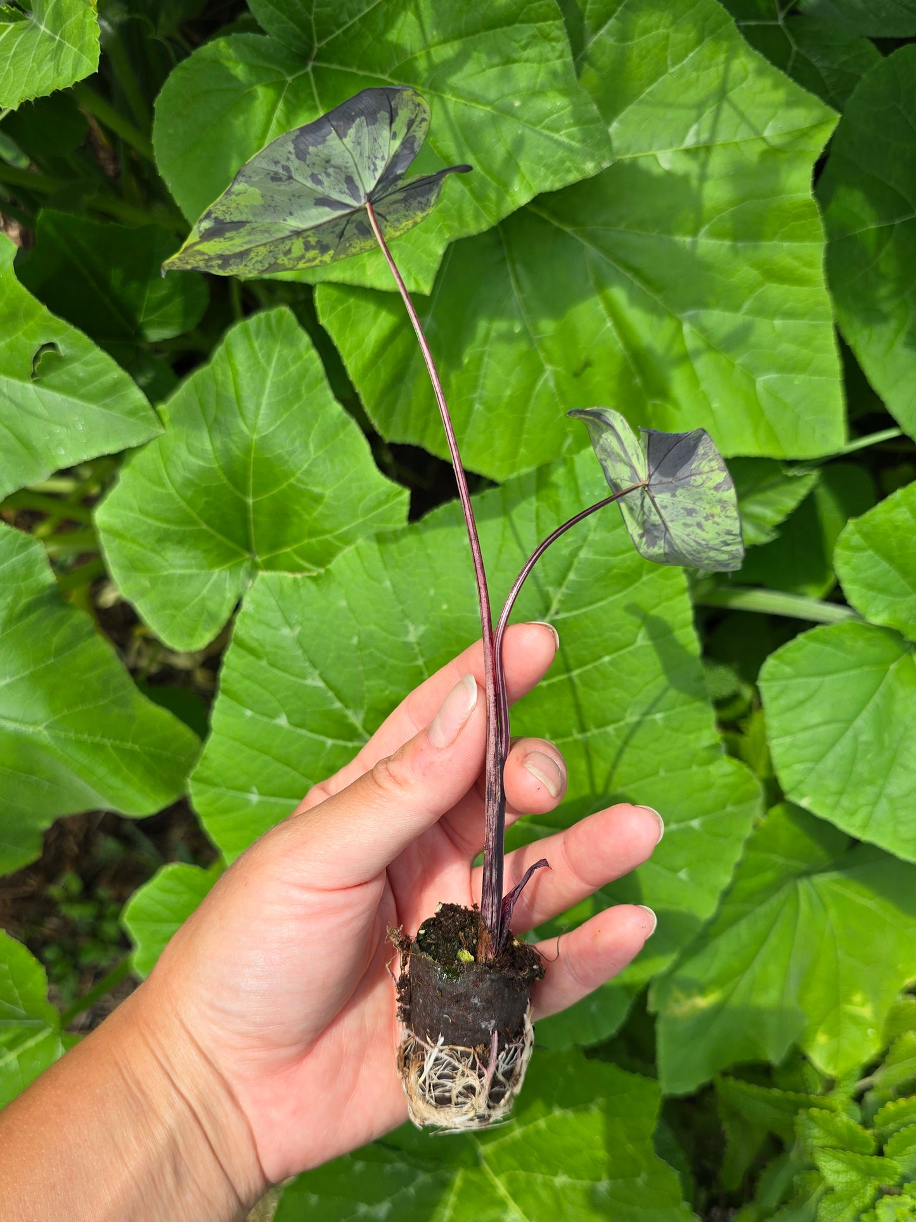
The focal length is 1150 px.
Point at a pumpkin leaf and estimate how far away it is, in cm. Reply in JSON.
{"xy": [241, 483], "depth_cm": 44.8}
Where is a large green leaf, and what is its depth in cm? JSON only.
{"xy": [584, 698], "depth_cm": 40.7}
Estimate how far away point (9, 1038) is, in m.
0.437
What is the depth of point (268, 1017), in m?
0.363
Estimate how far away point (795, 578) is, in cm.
50.7
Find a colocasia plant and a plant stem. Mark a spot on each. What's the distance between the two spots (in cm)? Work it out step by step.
Colocasia plant: pixel (648, 484), depth ≈ 32.1 cm
Plant stem: pixel (487, 635), depth ≈ 32.3 cm
Difference in the image plane ≈ 6.1 cm
Depth difference = 32.3 − 32.1 = 0.2 cm
Straight-line distance = √(difference in the image plane² + depth difference²) = √(6.1² + 0.2²) = 6.1 cm
